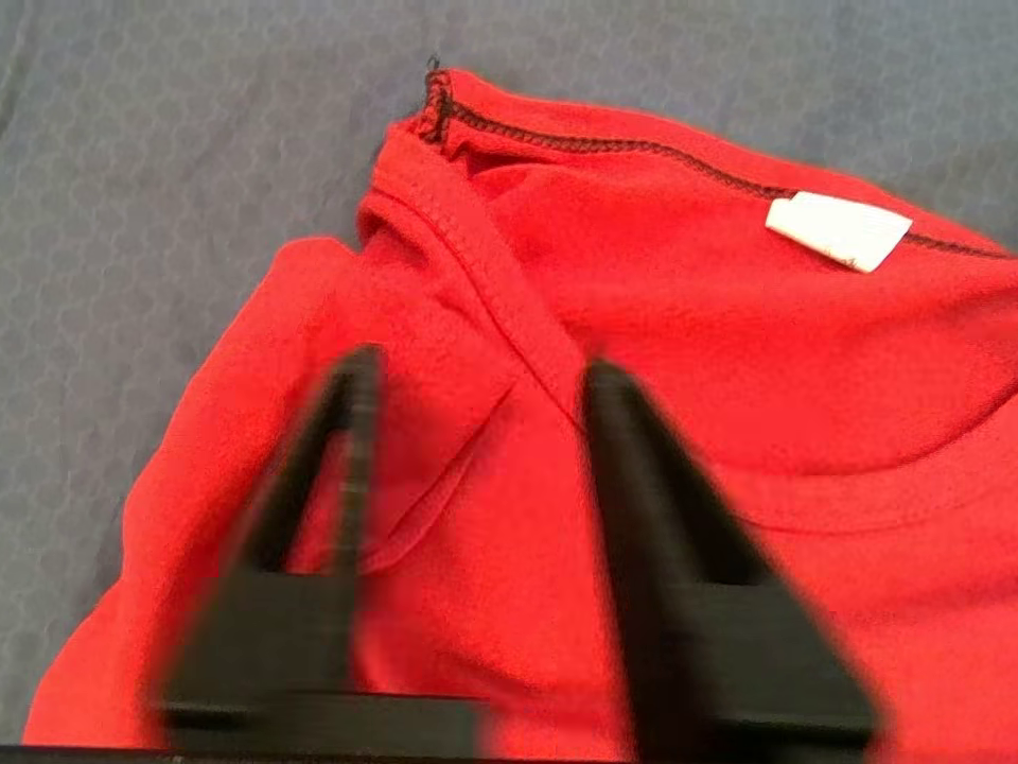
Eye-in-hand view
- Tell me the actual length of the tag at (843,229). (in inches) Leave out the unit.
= 1.2
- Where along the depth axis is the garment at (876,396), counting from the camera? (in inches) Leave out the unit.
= 6.5
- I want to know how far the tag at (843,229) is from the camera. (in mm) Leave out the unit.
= 165
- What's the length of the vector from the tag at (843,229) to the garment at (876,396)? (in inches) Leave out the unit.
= 1.6
